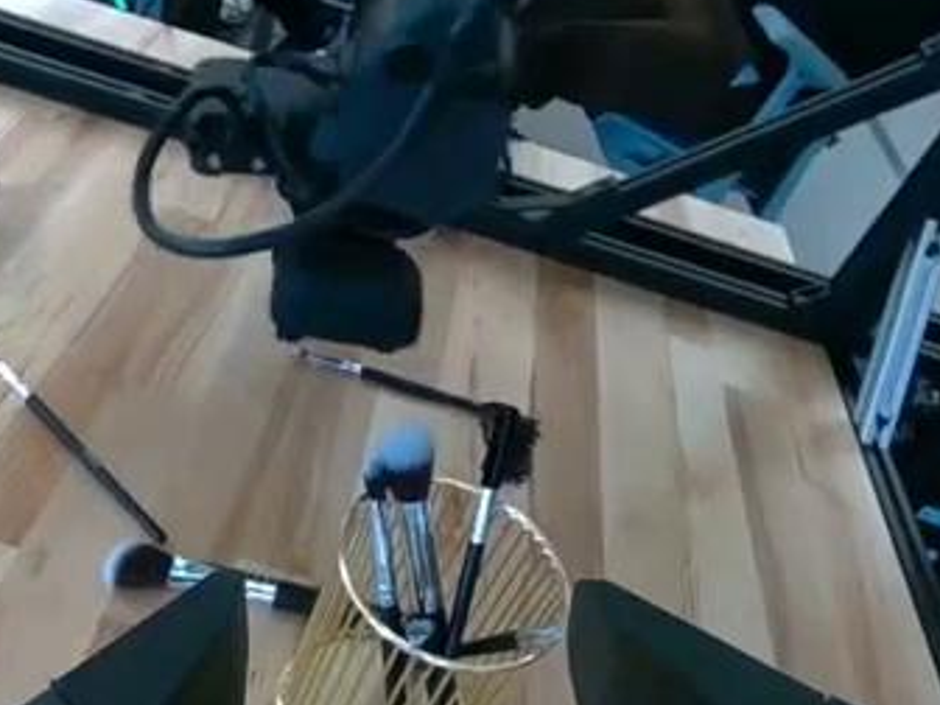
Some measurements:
Query: In gripper-forward terms, how far away is the makeup brush at (510, 429) from the tips?
Result: ~19.9 cm
Query: Does the ray from the fingers go within 3 cm of the makeup brush at (510, 429)?
Result: No
